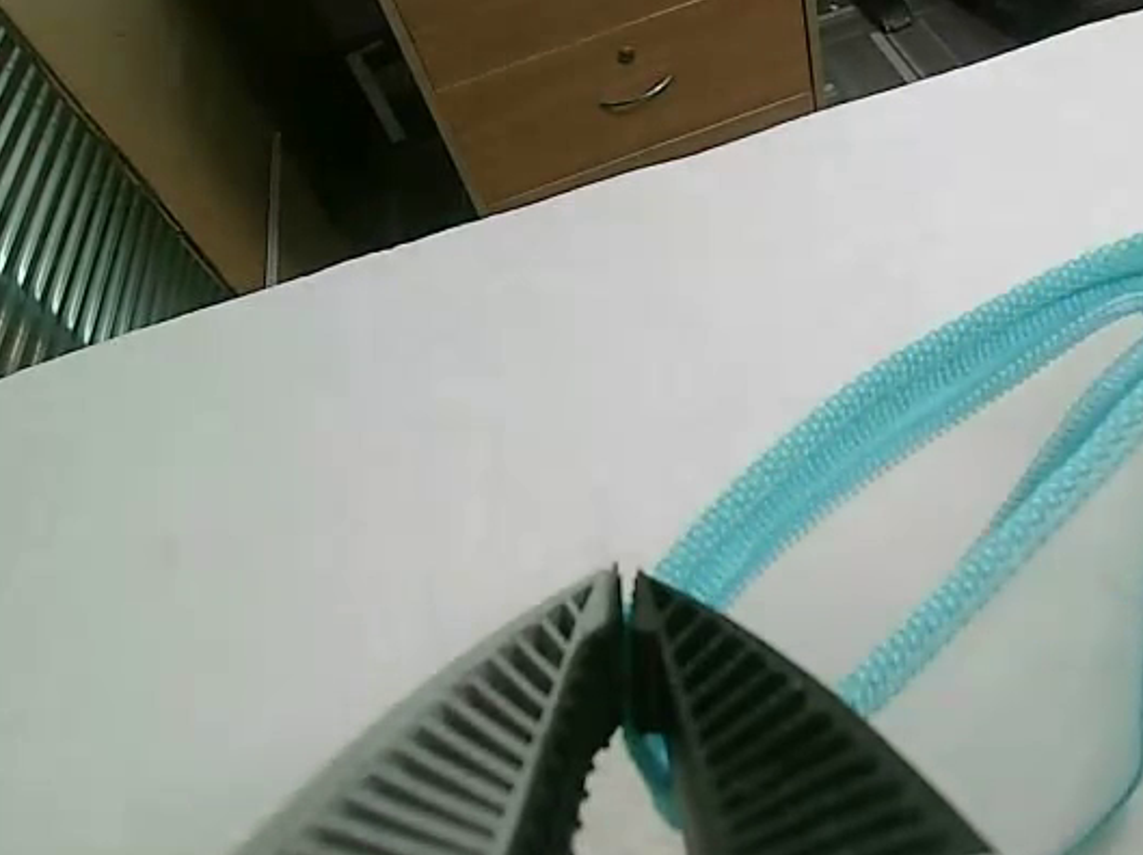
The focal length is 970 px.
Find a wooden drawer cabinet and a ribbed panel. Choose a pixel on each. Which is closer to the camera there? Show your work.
Wooden drawer cabinet: at (530, 46), depth ≈ 156.8 cm
Ribbed panel: at (74, 227), depth ≈ 119.8 cm
Compare the depths: 119.8 < 156.8
Answer: ribbed panel
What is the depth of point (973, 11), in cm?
243.2
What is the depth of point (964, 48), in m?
2.337
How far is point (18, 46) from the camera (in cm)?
118.6
